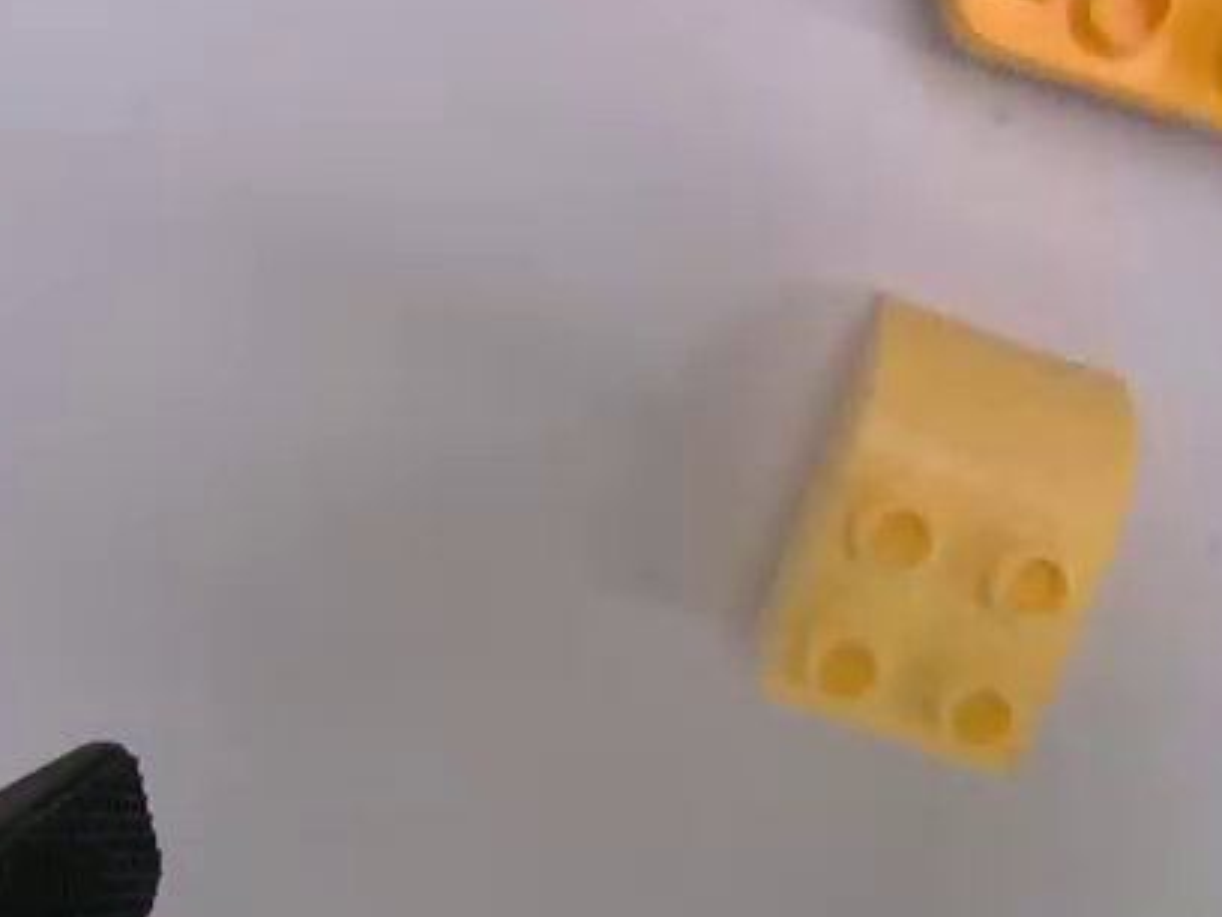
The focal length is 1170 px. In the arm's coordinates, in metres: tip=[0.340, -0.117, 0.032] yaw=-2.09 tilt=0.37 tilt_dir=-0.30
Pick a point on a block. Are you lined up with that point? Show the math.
Block: pixel (944, 540)
Spot straight below the gripper: (754, 584)
Error right in the picture ≈ 0.024 m
Error up in the picture ≈ 0.011 m
Picture right, in the arm's axes = (cos(yaw), sin(yaw)) = (cos(-2.09), sin(-2.09)) = (-0.496, -0.868)
Picture up, in the arm's axes = (-sin(yaw), cos(yaw)) = (0.868, -0.496)
Move = error right × picture right + error up × picture up = 0.024 × (-0.496, -0.868) + 0.011 × (0.868, -0.496) = (-0.002, -0.026) m
Target = tip + move = (0.340, -0.117) + (-0.002, -0.026) = (0.338, -0.143) m
Distance to move = √((-0.002)² + (-0.026)²) = 0.026 m
Lined up (within 0.02 m)? 0.026 ≥ 0.02, so no
